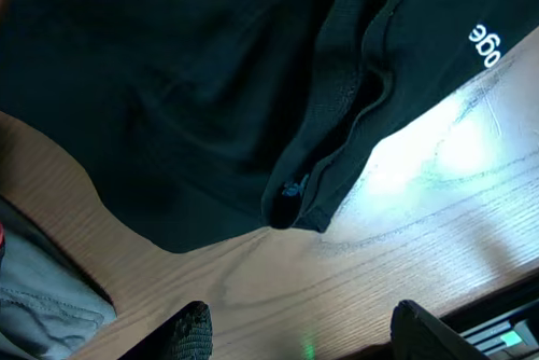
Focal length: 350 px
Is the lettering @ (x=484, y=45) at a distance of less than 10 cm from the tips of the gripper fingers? Nope
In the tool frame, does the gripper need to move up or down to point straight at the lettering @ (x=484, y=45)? Up
